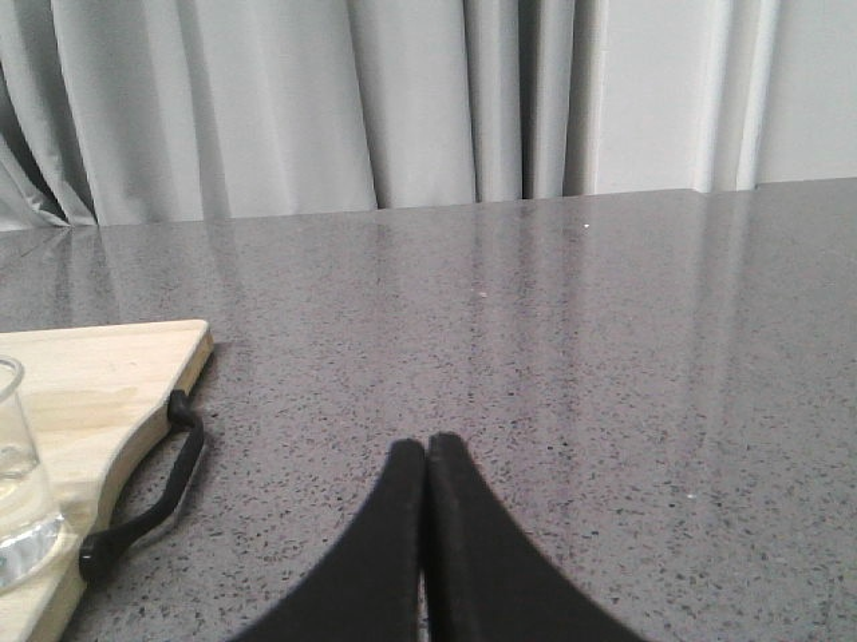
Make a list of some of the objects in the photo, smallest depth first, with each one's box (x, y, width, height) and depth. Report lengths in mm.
1. clear glass cup: [0, 356, 63, 235]; 223 mm
2. black handle: [79, 391, 126, 192]; 224 mm
3. wooden cutting board: [0, 320, 213, 322]; 310 mm
4. white curtain: [0, 0, 573, 229]; 659 mm

